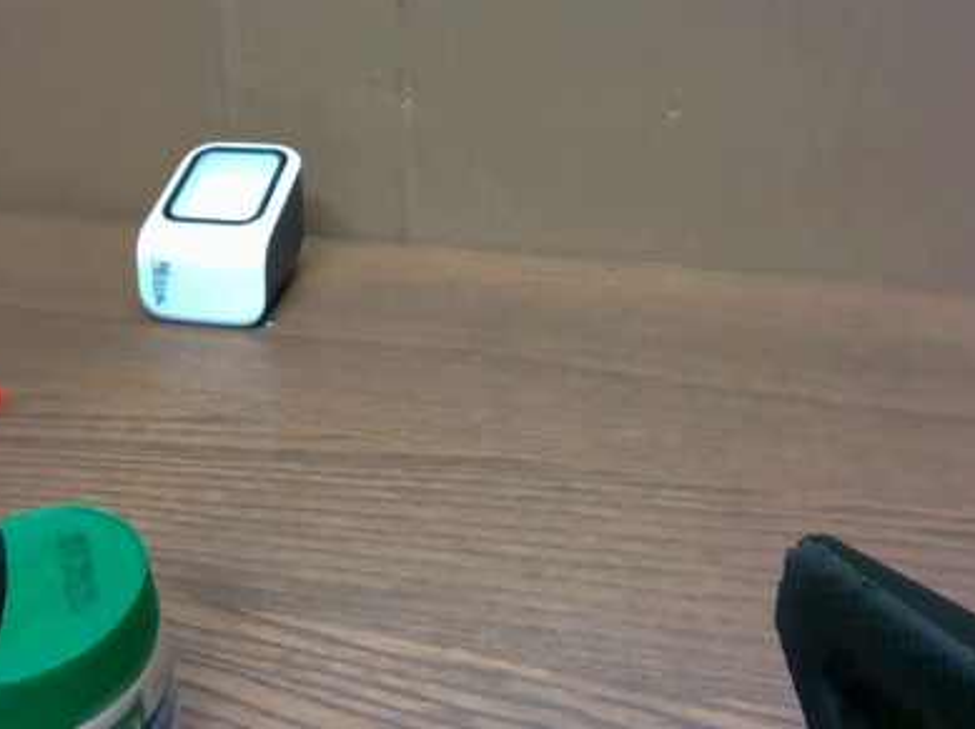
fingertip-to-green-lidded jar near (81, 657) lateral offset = left: 81 mm
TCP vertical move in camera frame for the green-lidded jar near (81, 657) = down
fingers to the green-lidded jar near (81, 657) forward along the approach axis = 76 mm
